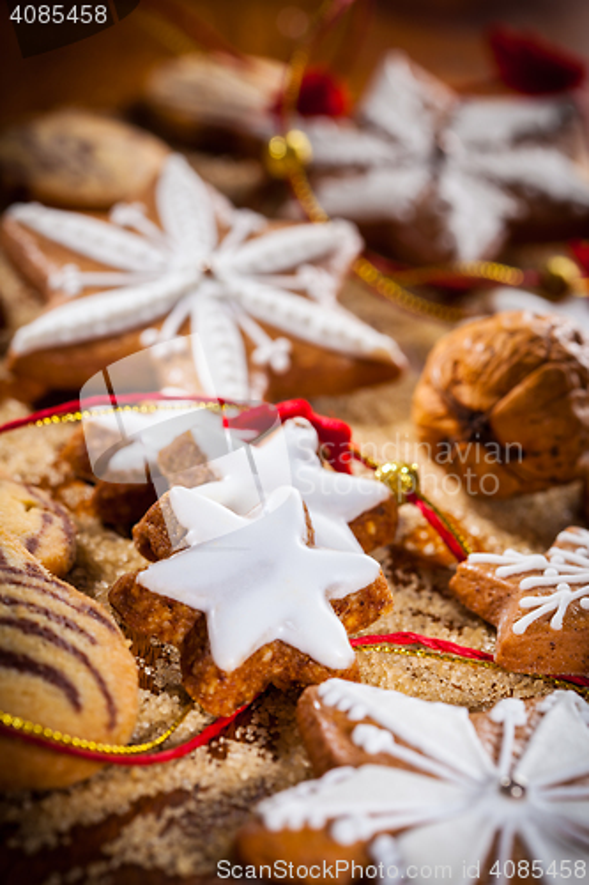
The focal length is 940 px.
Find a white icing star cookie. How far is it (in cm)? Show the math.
Position in the image: (255, 600)
Opposite edges: (114, 590), (386, 607)
Apparent size = √((386 - 114)² + (607 - 590)²) = 273 px
Real size ≈ 4.6 cm
Depth = focal length × real size / apparent size = 940 × 4.6 / 273 = 15.8 cm
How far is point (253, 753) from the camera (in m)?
0.161
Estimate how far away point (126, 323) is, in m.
0.215
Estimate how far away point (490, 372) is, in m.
0.199
